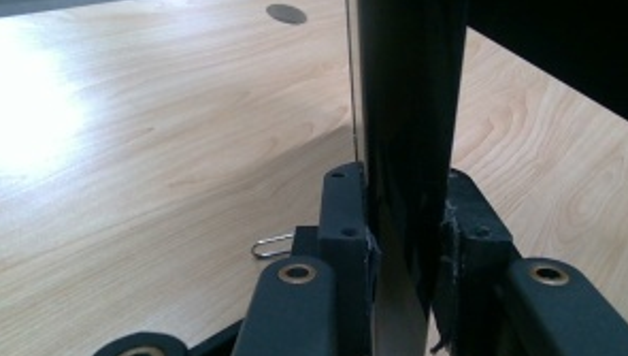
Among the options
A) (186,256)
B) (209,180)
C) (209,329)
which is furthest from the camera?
(209,180)

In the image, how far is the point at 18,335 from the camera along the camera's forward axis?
0.235 metres

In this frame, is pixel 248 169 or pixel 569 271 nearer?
pixel 569 271

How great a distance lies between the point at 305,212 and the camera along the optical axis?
13.21 inches

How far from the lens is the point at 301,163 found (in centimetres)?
37.3

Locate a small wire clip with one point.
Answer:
(271, 248)

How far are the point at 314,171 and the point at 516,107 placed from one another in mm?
288

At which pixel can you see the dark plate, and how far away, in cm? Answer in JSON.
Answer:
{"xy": [407, 154], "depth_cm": 7.6}

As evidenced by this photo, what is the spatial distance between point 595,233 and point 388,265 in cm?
38.3

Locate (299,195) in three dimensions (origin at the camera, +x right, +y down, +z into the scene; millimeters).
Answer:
(-10, 13, 346)

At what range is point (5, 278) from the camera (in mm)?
255

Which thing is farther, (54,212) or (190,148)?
(190,148)

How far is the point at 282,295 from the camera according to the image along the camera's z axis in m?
0.069

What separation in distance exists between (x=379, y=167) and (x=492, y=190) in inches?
13.93

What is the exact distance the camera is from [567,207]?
15.99 inches

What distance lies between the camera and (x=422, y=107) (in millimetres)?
71

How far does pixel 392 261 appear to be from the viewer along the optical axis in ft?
0.286

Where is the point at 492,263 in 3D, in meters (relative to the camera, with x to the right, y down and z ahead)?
(0.031, 0.015, 0.077)
